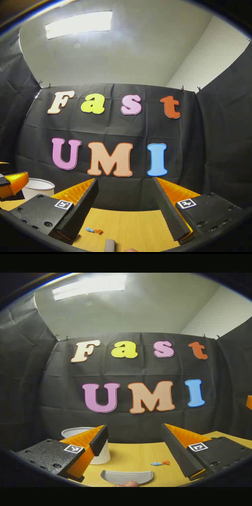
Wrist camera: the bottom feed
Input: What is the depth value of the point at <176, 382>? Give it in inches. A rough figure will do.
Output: 24 in
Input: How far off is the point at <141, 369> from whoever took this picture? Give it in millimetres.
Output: 630 mm
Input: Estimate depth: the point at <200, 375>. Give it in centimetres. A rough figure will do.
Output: 60 cm
